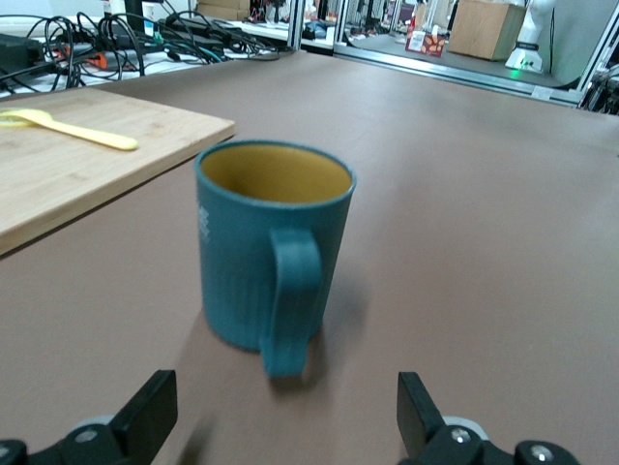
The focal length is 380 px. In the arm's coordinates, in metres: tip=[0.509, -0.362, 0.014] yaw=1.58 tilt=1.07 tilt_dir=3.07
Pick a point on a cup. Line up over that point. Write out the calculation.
Cup: pixel (276, 242)
Spot straight below the gripper: (284, 413)
Offset right in the picture ≈ -0.012 m
Offset up in the picture ≈ 0.024 m
Picture right, in the arm's axes = (cos(yaw), sin(yaw)) = (cos(1.58), sin(1.58)) = (-0.009, 1.000)
Picture up, in the arm's axes = (-sin(yaw), cos(yaw)) = (-1.000, -0.009)
Move = offset right × picture right + offset up × picture up = -0.012 × (-0.009, 1.000) + 0.024 × (-1.000, -0.009) = (-0.024, -0.012) m
Goal = tip + move = (0.509, -0.362) + (-0.024, -0.012) = (0.485, -0.374) m
Length of the move = √((-0.024)² + (-0.012)²) = 0.027 m
Already lined up (within 0.02 m)? 0.027 ≥ 0.02, so no
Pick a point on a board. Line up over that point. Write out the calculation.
Board: pixel (77, 164)
Spot straight below the gripper: (284, 413)
Offset right in the picture ≈ -0.198 m
Offset up in the picture ≈ 0.212 m
Picture right, in the arm's axes = (cos(yaw), sin(yaw)) = (cos(1.58), sin(1.58)) = (-0.009, 1.000)
Picture up, in the arm's axes = (-sin(yaw), cos(yaw)) = (-1.000, -0.009)
Move = offset right × picture right + offset up × picture up = -0.198 × (-0.009, 1.000) + 0.212 × (-1.000, -0.009) = (-0.210, -0.200) m
Goal = tip + move = (0.509, -0.362) + (-0.210, -0.200) = (0.299, -0.562) m
Length of the move = √((-0.210)² + (-0.200)²) = 0.290 m
Already lined up (within 0.02 m)? 0.290 ≥ 0.02, so no
